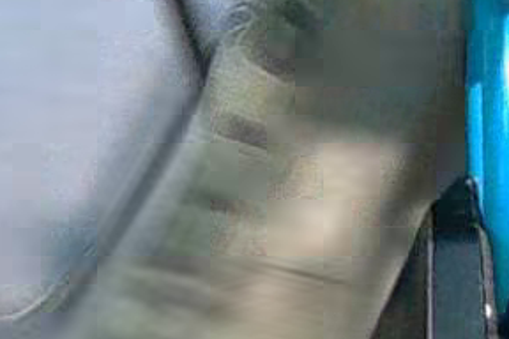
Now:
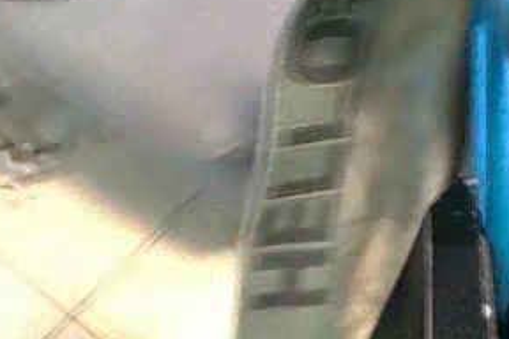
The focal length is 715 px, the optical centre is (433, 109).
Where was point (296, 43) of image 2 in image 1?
moved
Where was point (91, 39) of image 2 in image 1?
out of view
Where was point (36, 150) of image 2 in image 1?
out of view
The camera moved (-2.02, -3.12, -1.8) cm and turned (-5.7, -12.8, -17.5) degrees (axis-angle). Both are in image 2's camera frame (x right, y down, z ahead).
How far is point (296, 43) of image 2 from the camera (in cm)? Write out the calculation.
Same point in image 1: it moved, so can't triangulate
Estimated depth ≈ 12.9 cm
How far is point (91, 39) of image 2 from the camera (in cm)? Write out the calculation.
Same point in image 1: out of view, so can't triangulate
Estimated depth ≈ 80.4 cm
